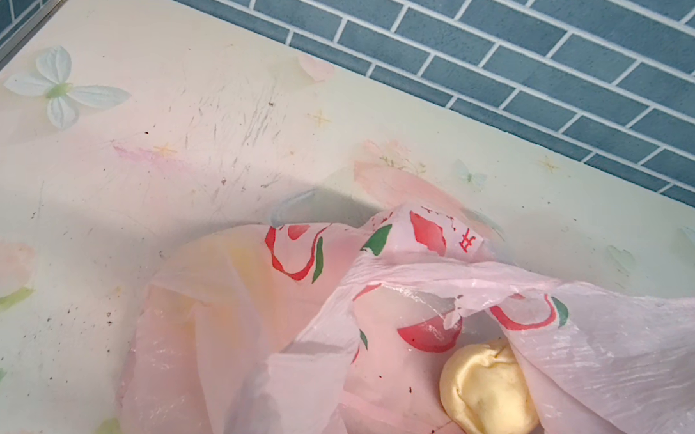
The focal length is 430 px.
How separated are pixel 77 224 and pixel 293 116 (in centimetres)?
27.3

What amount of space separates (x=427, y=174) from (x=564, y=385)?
0.277m

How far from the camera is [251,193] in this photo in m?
0.418

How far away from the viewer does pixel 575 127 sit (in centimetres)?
71.2

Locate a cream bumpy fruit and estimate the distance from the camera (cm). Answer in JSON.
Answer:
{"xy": [490, 394], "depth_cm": 33.7}

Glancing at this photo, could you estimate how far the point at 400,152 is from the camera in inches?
21.82

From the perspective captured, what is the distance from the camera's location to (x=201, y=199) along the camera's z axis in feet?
1.270

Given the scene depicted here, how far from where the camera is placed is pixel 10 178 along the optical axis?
310 mm

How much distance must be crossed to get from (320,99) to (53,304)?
0.381 meters

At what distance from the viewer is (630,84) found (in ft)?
2.170

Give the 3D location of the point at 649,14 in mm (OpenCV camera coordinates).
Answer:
(326, -216, 595)

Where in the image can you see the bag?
[634,394]

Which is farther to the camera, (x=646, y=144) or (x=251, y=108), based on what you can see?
(x=646, y=144)

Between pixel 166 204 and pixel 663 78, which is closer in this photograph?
pixel 166 204

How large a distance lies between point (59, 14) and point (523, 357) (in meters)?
0.558

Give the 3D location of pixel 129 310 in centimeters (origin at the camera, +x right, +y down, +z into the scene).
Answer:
(-16.8, 6.9, 30.1)

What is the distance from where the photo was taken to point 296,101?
0.527m

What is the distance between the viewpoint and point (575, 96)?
0.676 m

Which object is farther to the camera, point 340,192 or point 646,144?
point 646,144
